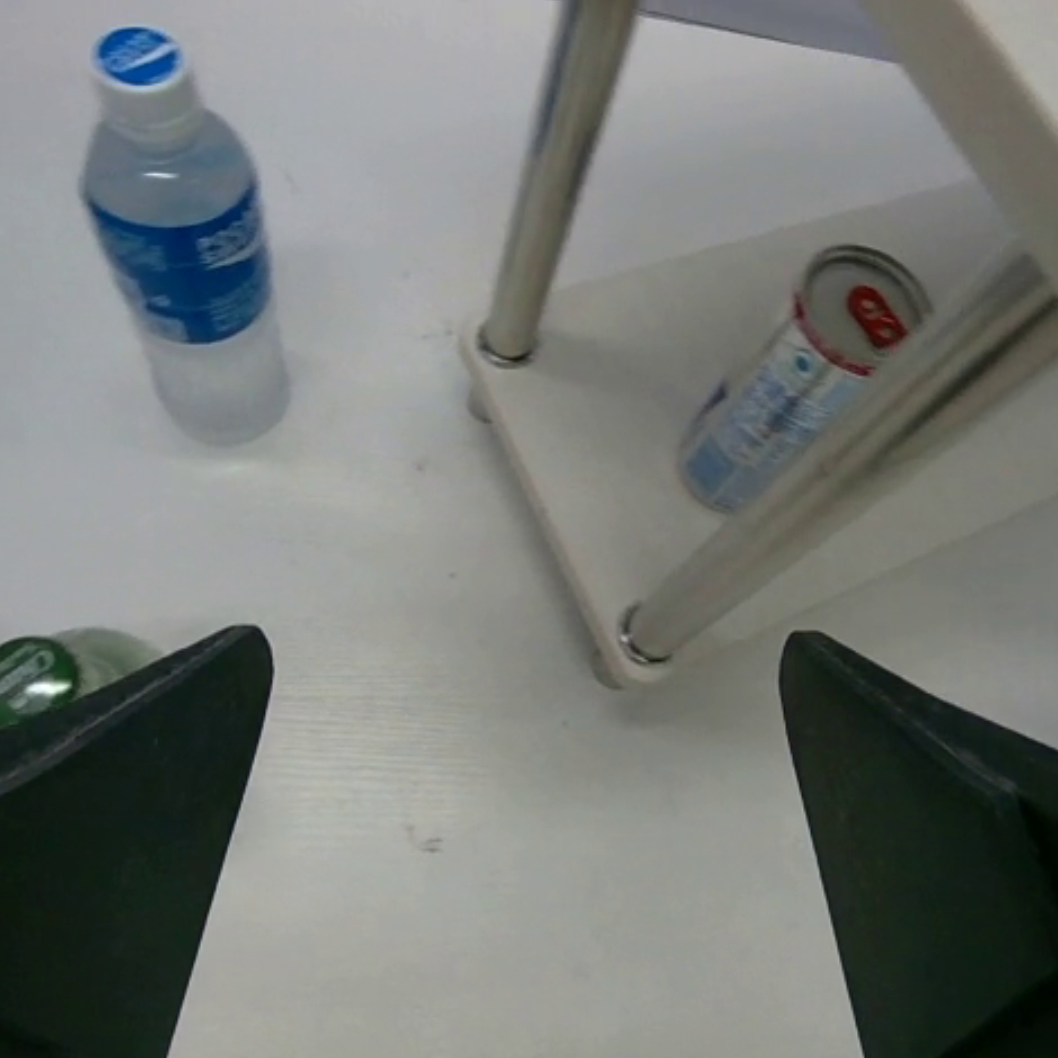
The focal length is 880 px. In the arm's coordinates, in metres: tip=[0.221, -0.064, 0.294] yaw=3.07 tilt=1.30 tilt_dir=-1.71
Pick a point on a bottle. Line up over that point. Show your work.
Bottle: at (169, 176)
Where the gripper would land: (411, 824)
Offset right in the image ≈ -0.107 m
Offset up in the image ≈ 0.189 m
Image right, in the arm's axes = (cos(yaw), sin(yaw)) = (cos(3.07), sin(3.07)) = (-0.997, 0.072)
Image up, in the arm's axes = (-sin(yaw), cos(yaw)) = (-0.072, -0.997)
Move = offset right × image right + offset up × image up = -0.107 × (-0.997, 0.072) + 0.189 × (-0.072, -0.997) = (0.093, -0.196) m
New position = tip + move = (0.221, -0.064) + (0.093, -0.196) = (0.314, -0.260) m
Distance to move = √(0.093² + (-0.196)²) = 0.217 m
Lined up already (within 0.02 m)? 0.217 ≥ 0.02, so no
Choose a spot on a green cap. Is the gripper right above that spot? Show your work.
Green cap: at (30, 676)
Where the gripper would land: (411, 824)
Offset right in the image ≈ -0.117 m
Offset up in the image ≈ 0.019 m
Image right, in the arm's axes = (cos(yaw), sin(yaw)) = (cos(3.07), sin(3.07)) = (-0.997, 0.072)
Image up, in the arm's axes = (-sin(yaw), cos(yaw)) = (-0.072, -0.997)
Move = offset right × image right + offset up × image up = -0.117 × (-0.997, 0.072) + 0.019 × (-0.072, -0.997) = (0.115, -0.027) m
New position = tip + move = (0.221, -0.064) + (0.115, -0.027) = (0.336, -0.091) m
Distance to move = √(0.115² + (-0.027)²) = 0.118 m
Lined up (within 0.02 m)? 0.118 ≥ 0.02, so no
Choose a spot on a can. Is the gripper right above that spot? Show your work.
Can: at (861, 305)
Where the gripper would land: (411, 824)
Offset right in the image ≈ 0.129 m
Offset up in the image ≈ 0.154 m
Image right, in the arm's axes = (cos(yaw), sin(yaw)) = (cos(3.07), sin(3.07)) = (-0.997, 0.072)
Image up, in the arm's axes = (-sin(yaw), cos(yaw)) = (-0.072, -0.997)
Move = offset right × image right + offset up × image up = 0.129 × (-0.997, 0.072) + 0.154 × (-0.072, -0.997) = (-0.140, -0.144) m
New position = tip + move = (0.221, -0.064) + (-0.140, -0.144) = (0.081, -0.208) m
Distance to move = √((-0.140)² + (-0.144)²) = 0.201 m
Lined up (within 0.02 m)? 0.201 ≥ 0.02, so no
